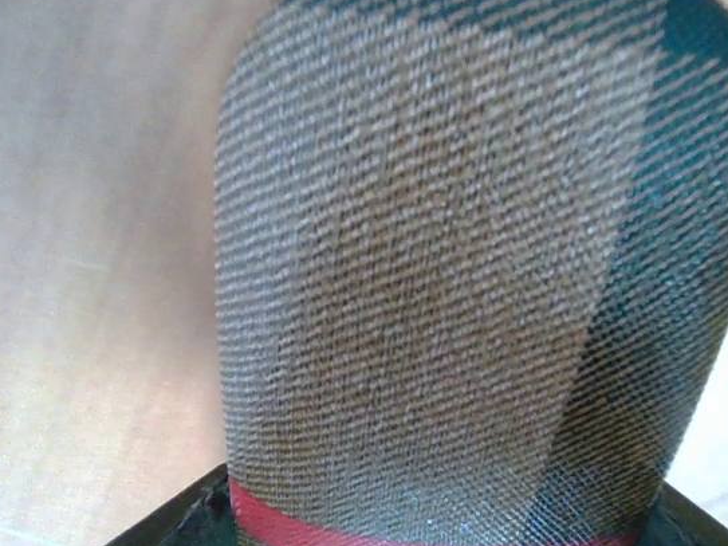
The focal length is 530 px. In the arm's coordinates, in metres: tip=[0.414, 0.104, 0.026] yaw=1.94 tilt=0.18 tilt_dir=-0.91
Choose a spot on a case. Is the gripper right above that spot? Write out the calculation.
Case: at (486, 291)
Spot straight below the gripper: (426, 480)
Error right in the image ≈ 0.010 m
Error up in the image ≈ 0.048 m
Image right, in the arm's axes = (cos(yaw), sin(yaw)) = (cos(1.94), sin(1.94)) = (-0.361, 0.933)
Image up, in the arm's axes = (-sin(yaw), cos(yaw)) = (-0.933, -0.361)
Move = error right * image right + error up * image up = 0.010 * (-0.361, 0.933) + 0.048 * (-0.933, -0.361) = (-0.048, -0.008) m
Target = tip + move = (0.414, 0.104) + (-0.048, -0.008) = (0.366, 0.096) m
Length of the move = sqrt((-0.048)^2 + (-0.008)^2) = 0.049 m
Lined up (within 0.02 m)? 0.049 >= 0.02, so no
